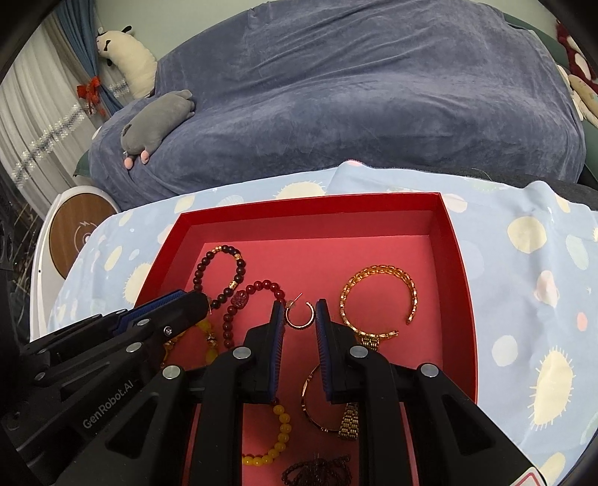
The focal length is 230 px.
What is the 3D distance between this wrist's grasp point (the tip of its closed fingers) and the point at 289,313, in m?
0.048

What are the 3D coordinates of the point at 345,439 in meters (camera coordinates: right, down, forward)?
(0.028, 0.118, 0.108)

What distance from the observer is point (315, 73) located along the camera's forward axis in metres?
0.735

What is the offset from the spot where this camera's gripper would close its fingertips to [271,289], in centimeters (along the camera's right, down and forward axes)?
(-2.5, -0.5, 6.0)

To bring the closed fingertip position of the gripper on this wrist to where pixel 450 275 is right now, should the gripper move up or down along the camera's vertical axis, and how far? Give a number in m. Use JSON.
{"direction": "up", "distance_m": 0.021}

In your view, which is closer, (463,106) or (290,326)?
(290,326)

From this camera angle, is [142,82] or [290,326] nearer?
[290,326]

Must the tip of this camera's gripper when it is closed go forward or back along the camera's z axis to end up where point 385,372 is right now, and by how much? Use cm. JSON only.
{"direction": "back", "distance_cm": 6.3}

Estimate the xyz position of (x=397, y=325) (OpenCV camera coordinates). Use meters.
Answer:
(0.068, 0.051, 0.147)

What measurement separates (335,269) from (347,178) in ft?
0.394

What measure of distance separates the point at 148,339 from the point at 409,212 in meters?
0.186

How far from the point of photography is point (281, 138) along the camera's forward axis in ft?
2.061

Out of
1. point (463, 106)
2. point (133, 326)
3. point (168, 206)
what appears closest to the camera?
point (133, 326)

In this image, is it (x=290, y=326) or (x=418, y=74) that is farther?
(x=418, y=74)

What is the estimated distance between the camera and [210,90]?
92.9 cm

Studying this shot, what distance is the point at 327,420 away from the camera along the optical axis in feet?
0.395

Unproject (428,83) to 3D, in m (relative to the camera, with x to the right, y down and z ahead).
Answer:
(0.429, -0.564, 0.532)

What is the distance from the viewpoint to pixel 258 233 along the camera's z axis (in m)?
0.220

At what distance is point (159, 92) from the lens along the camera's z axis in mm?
1002

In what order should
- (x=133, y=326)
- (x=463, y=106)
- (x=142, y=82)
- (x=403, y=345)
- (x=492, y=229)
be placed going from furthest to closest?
(x=142, y=82)
(x=463, y=106)
(x=492, y=229)
(x=403, y=345)
(x=133, y=326)

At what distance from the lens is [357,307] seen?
163mm

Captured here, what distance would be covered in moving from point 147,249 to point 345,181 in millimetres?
290

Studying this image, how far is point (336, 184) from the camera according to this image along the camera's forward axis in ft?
0.833

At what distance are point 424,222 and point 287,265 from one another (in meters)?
0.122

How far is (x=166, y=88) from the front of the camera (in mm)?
981

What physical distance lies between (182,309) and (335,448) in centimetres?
12.7

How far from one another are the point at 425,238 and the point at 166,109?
45.80 inches
